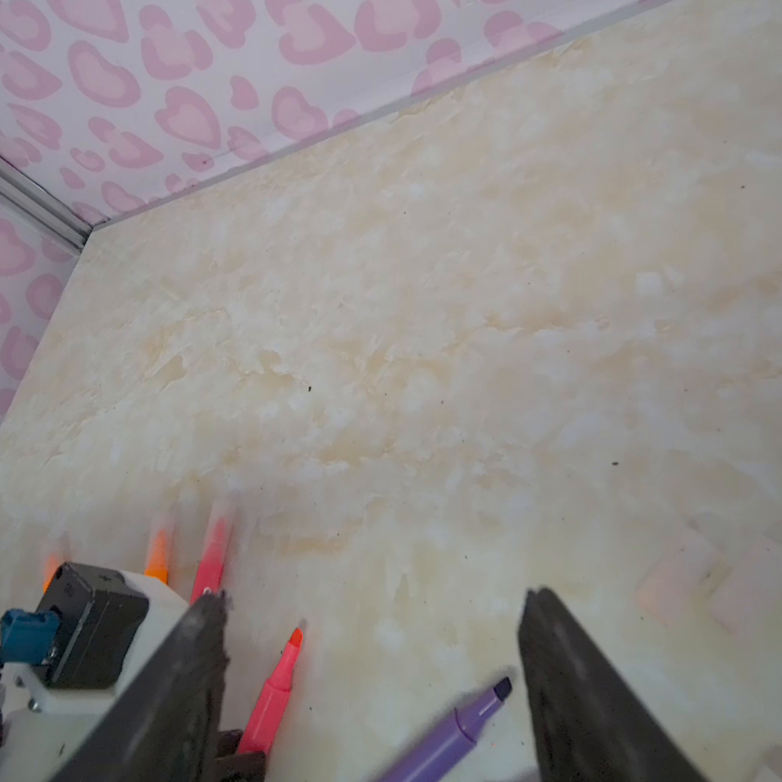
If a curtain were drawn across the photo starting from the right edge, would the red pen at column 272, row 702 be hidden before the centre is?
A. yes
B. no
B
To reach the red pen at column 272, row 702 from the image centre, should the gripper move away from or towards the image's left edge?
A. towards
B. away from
A
